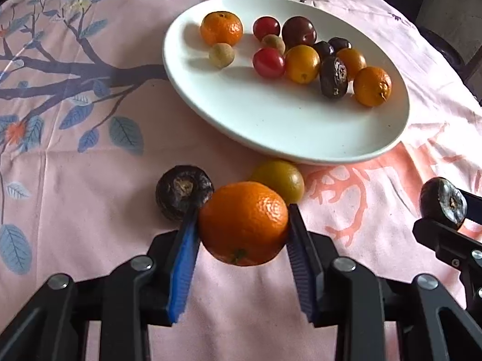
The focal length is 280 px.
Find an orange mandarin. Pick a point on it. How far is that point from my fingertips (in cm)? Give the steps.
Where the fingertips would meet: at (240, 212), depth ≈ 13.1 cm
Orange mandarin: at (244, 229), depth ≈ 10.1 cm
Forward = object depth - fingertip depth = 10.1 - 13.1 = -3.0 cm
Right of the fingertips ≈ 0.1 cm
Down from the fingertips ≈ -0.1 cm
Total distance = √(forward² + right² + down²) = √((-3.0)² + 0.1² + (-0.1)²) = 3.0 cm
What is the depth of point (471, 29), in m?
1.058
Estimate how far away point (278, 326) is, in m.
0.148
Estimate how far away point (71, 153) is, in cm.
19.6
